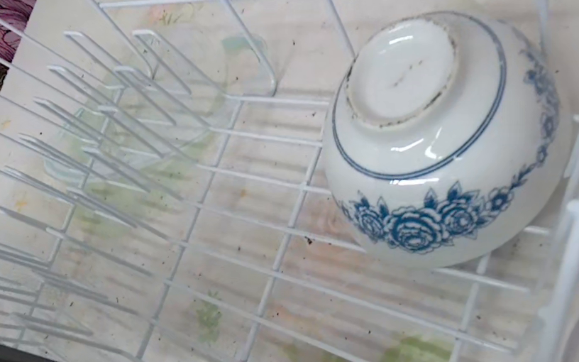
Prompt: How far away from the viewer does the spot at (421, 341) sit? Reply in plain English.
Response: 23 centimeters or so.

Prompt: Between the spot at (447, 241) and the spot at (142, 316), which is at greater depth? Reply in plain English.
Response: The spot at (142, 316) is farther.

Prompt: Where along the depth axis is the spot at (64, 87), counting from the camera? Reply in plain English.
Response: The depth is 56 centimeters.

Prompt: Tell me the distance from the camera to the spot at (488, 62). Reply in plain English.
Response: 18 centimeters.

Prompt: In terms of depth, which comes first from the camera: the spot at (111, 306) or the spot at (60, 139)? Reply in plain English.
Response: Looks like the spot at (111, 306).

